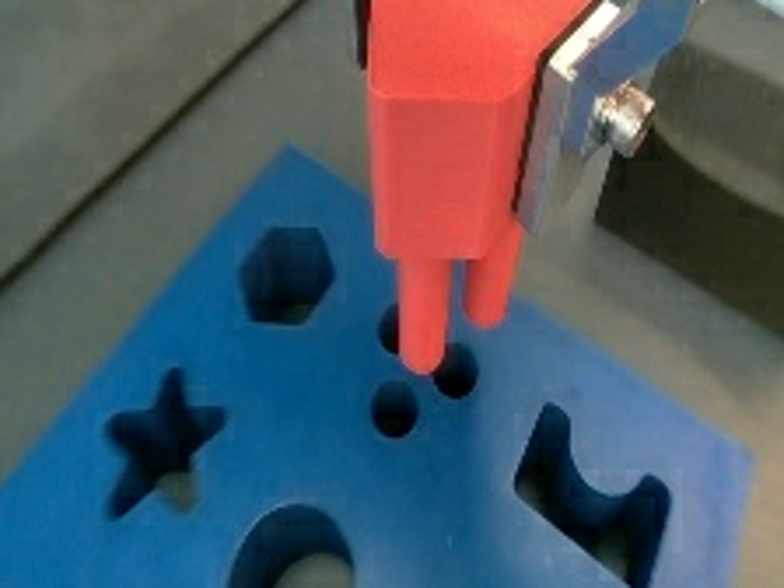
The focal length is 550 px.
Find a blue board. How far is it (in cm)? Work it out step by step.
Location: (589, 481)
Endpoints: (71, 407), (680, 407)
Apparent span = 680 - 71 = 609 px
Physical span ≈ 23.5 cm
Distance = focal length × physical span / apparent span = 550 × 23.5 / 609 = 21.2 cm
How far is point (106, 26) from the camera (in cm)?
32.7
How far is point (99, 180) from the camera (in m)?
0.33
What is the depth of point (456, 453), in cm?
20.1
